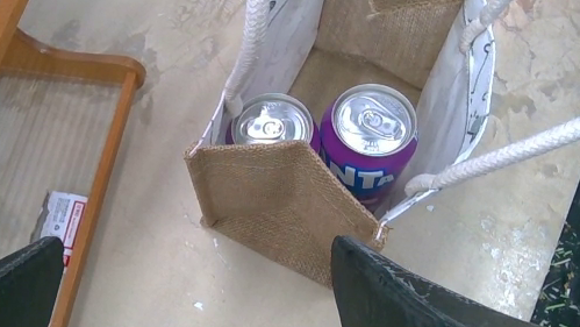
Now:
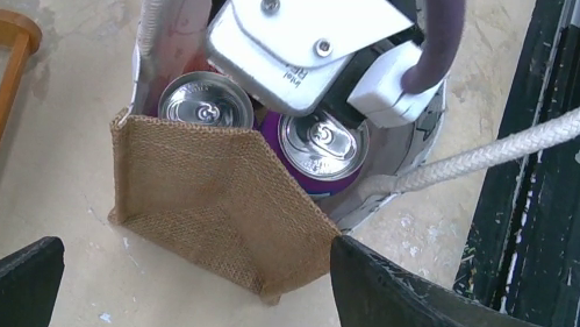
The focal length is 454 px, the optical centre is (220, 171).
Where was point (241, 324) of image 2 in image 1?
[317, 316]
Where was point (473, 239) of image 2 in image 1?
[569, 242]
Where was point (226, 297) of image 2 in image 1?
[303, 291]
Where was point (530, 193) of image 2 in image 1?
out of view
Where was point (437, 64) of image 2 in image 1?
moved
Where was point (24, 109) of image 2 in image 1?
[134, 134]
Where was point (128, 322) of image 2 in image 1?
[217, 310]
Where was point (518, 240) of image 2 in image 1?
out of view
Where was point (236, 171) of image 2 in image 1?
[293, 174]
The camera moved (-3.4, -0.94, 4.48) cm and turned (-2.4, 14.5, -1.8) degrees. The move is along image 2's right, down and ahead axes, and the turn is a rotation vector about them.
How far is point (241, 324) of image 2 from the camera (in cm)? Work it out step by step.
In image 1: (317, 316)
Lens distortion: small
Corrected for the turn = (317, 316) rotated by (2.4, -14.5, 1.8) degrees = (196, 294)
Shift in x = 196 − 241 = -45 px
Pixels from centre = 196 − 220 = -24 px
Depth = (focal length × move right − pixels from centre × move ahead) ÷ shift = (454 × (-3.4) − (-24) × 4.48) ÷ (-45) = (-1543.6 − (-107.52)) ÷ (-45) = -1436.08 ÷ (-45) = 31.9 cm
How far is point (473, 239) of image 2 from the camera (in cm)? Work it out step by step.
In image 1: (569, 242)
Lens distortion: small
Corrected for the turn = (569, 242) rotated by (2.4, -14.5, 1.8) degrees = (410, 222)
Shift in x = 410 − 473 = -63 px
Pixels from centre = 410 − 220 = 190 px
Depth = (focal length × move right − pixels from centre × move ahead) ÷ shift = (454 × (-3.4) − 190 × 4.48) ÷ (-63) = (-1543.6 − 851.2) ÷ (-63) = -2394.8 ÷ (-63) = 38.0 cm
